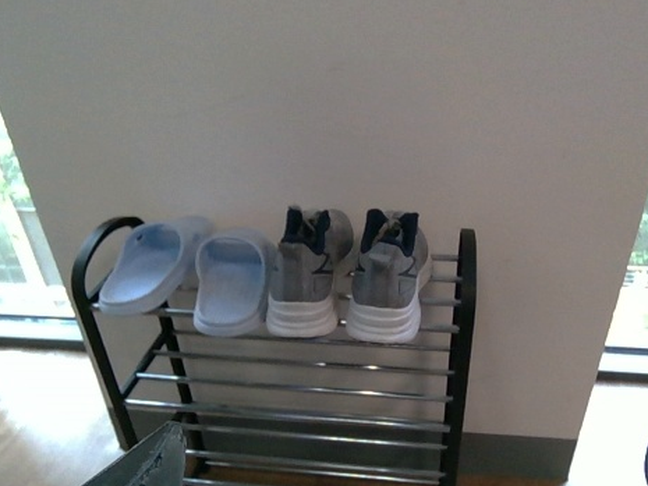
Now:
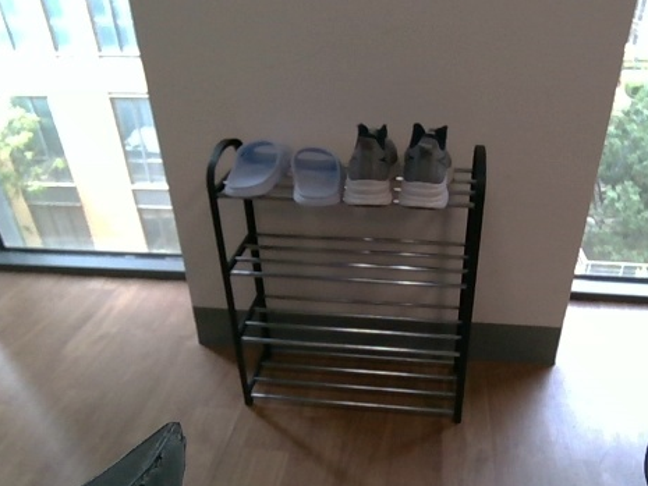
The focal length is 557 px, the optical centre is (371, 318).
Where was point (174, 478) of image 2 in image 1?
on the gripper
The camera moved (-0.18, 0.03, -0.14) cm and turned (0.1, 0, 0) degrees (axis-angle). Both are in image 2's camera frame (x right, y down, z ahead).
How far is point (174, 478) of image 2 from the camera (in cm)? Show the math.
Same point in image 1: it moves with the camera, so can't triangulate
Depth by eye ≈ 9.4 cm
